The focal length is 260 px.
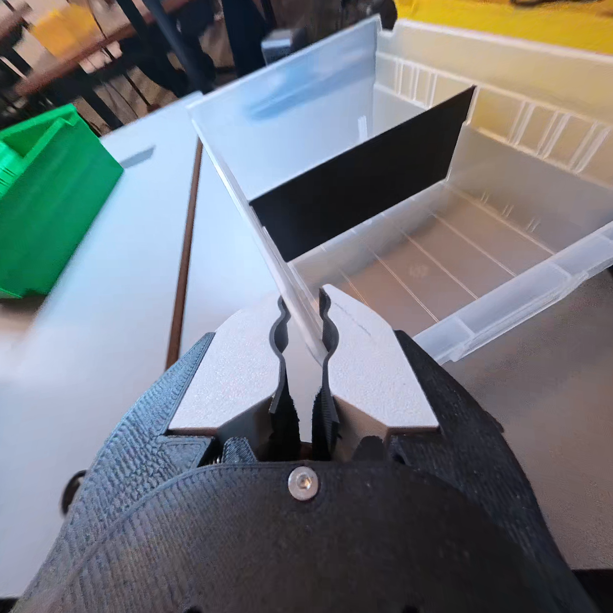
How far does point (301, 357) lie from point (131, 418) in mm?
171

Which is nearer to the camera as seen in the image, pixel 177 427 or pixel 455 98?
pixel 177 427

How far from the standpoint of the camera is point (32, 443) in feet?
0.878

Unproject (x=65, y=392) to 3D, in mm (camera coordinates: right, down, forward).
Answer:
(-267, 95, 285)

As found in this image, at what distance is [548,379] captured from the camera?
175 mm

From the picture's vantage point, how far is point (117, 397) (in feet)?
0.864

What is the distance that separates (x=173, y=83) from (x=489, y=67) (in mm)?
2124

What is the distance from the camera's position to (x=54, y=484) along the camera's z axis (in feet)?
0.784

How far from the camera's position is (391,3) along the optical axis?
0.958ft

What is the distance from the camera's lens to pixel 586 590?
0.132 metres

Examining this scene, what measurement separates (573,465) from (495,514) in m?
0.172

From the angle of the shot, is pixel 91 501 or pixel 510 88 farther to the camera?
pixel 510 88

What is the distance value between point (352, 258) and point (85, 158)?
47.0 cm

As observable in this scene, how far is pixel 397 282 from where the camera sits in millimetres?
232

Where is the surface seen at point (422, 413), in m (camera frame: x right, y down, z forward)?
(0.030, 0.027, 0.066)

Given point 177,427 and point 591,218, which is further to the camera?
point 591,218

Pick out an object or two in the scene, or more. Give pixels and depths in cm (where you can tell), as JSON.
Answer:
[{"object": "black divider", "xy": [358, 192], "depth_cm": 21.4}, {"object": "clear plastic bin", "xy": [497, 298]}, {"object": "white table", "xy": [99, 331], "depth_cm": 31.2}, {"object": "green bin", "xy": [49, 205], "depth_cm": 36.8}]

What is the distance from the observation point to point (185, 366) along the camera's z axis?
80 millimetres
